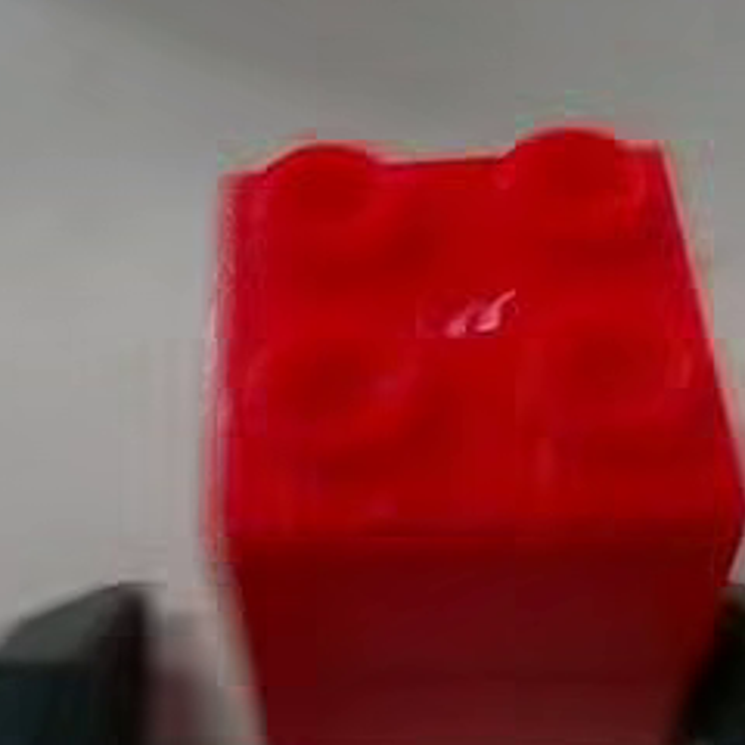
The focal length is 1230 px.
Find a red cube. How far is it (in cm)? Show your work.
Pixel: (473, 454)
Edge pixels: (210, 473), (736, 445)
Size in pixels = √((736 − 210)² + (473 − 445)²) = 527 px
Physical size ≈ 3.5 cm
Depth = focal length × physical size ÷ size in pixels = 1230 × 3.5 ÷ 527 = 8.2 cm
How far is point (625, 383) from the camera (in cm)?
8.1
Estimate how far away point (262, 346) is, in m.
0.084
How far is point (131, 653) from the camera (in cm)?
9.5
